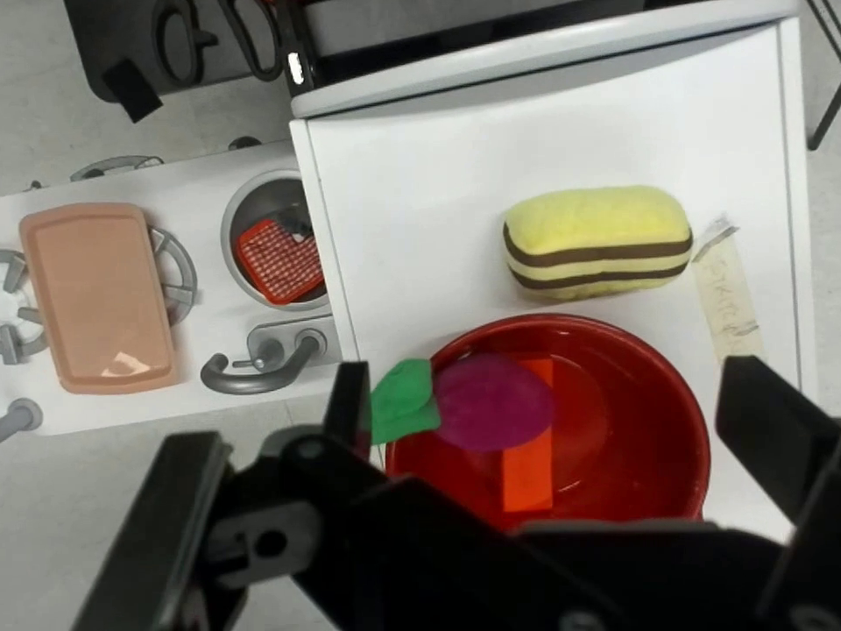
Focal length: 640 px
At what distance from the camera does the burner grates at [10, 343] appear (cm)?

Approximately 77.0 cm

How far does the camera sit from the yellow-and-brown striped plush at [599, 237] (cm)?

Approximately 29.0 cm

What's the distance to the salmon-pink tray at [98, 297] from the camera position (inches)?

Approximately 29.2 in

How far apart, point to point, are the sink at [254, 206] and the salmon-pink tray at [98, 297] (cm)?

Approximately 20.8 cm

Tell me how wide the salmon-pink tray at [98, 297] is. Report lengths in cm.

Approximately 14.9 cm

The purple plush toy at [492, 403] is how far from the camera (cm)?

Approximately 29.9 cm

